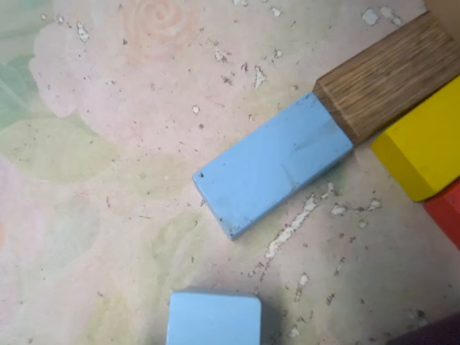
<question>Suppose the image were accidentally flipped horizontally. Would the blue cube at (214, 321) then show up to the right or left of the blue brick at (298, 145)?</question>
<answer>right</answer>
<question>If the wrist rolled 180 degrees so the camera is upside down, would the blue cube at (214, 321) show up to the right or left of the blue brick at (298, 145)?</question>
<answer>right</answer>
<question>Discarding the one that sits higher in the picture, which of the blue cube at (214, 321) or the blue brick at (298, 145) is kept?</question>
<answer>the blue cube</answer>
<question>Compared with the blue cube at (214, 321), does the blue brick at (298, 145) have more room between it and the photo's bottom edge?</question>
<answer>yes</answer>
